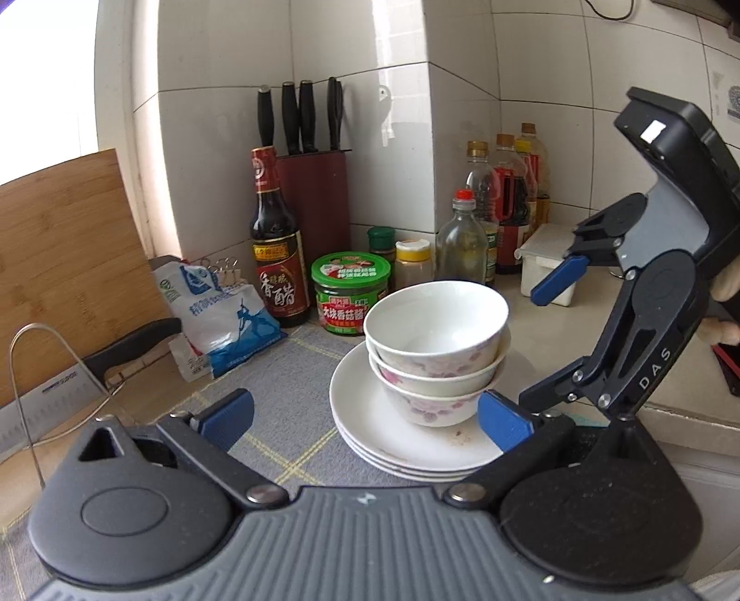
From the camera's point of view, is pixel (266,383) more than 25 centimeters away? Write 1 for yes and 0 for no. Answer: 1
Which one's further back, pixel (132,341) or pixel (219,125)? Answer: pixel (219,125)
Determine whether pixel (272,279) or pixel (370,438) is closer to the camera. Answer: pixel (370,438)
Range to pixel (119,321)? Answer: ~30.6 centimeters
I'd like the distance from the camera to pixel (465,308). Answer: ~28.3 centimeters
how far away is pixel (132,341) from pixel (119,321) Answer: ~3.2 centimeters
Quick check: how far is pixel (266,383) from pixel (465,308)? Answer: ~22.3 centimeters
